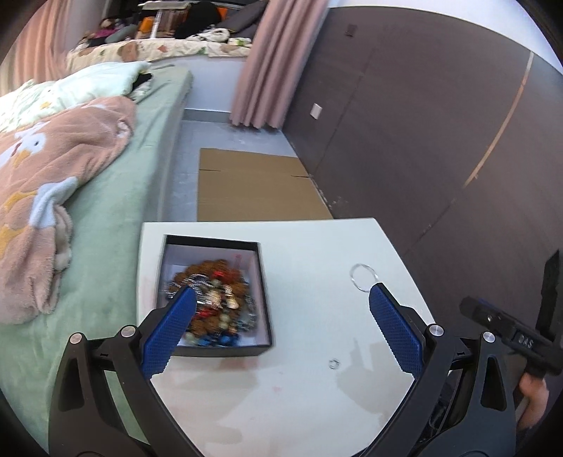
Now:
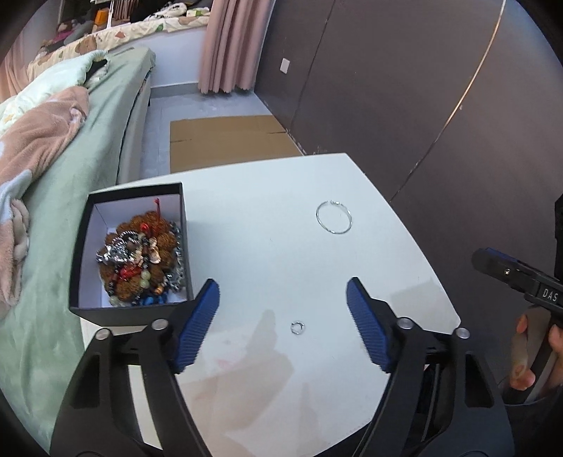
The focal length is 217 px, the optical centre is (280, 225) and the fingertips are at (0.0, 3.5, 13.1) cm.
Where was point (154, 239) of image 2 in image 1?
[228, 287]
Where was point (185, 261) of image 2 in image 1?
[265, 311]
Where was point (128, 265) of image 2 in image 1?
[206, 307]
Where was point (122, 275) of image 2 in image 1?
[198, 314]
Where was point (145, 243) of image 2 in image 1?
[222, 290]
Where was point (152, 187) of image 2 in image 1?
[229, 241]
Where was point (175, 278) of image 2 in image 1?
[244, 320]
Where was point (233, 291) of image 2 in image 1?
[285, 333]
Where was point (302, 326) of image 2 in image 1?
[337, 363]
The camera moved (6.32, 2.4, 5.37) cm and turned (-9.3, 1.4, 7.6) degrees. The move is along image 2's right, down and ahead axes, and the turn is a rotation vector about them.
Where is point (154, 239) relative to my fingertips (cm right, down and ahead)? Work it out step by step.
Same point in image 1: (228, 287)
Lens distortion: too large to triangulate
Depth by eye ≈ 17.9 cm
Right of the camera ≈ -12.0 cm
Down from the camera ≈ 1.4 cm
Offset = (right, down, depth) - fingertips = (-12.0, 1.4, 17.9) - (0.0, 3.5, 13.1) = (-12.0, -2.1, 4.8) cm
Would the fingertips close on that exact spot? no
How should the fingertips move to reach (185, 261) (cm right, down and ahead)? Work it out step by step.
Same point in image 1: (265, 311)
Lens distortion: too large to triangulate
Depth by eye ≈ 15.1 cm
Right of the camera ≈ -7.2 cm
Down from the camera ≈ 2.7 cm
Offset = (right, down, depth) - fingertips = (-7.2, 2.7, 15.1) - (0.0, 3.5, 13.1) = (-7.2, -0.8, 2.0) cm
Would the fingertips close on that exact spot? no
